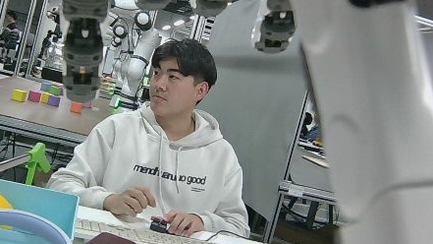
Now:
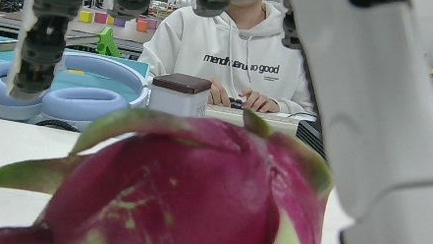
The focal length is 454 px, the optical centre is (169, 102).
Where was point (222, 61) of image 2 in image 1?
[151, 171]
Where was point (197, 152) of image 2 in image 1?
out of view
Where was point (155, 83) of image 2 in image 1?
out of view
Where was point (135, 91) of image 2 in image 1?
out of view
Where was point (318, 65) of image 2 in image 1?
on the gripper
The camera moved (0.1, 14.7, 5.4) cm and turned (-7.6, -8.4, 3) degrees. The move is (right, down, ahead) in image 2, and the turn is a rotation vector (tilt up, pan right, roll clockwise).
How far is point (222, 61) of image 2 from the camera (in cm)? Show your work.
Match in image 1: (151, 171)
Lens distortion: small
With the camera's turn undone = (151, 171) rotated by (7.6, 8.4, -3) degrees = (220, 109)
Parallax in y = 109 - 61 = 48 px
Pixels from centre = 109 - 102 = 7 px
Depth = (focal length × move down - pixels from centre × move ahead) / parallax = (454 × 14.7 - 7 × 5.4) / 48 = (6673.8 - 37.8) / 48 = 6636 / 48 = 138.2 cm
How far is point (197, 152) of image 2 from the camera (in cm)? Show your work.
Match in image 1: out of view, so can't triangulate
Depth by eye ≈ 15.8 cm
